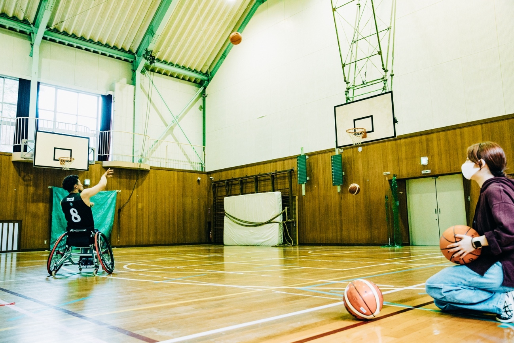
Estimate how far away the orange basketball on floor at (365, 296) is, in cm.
240.6
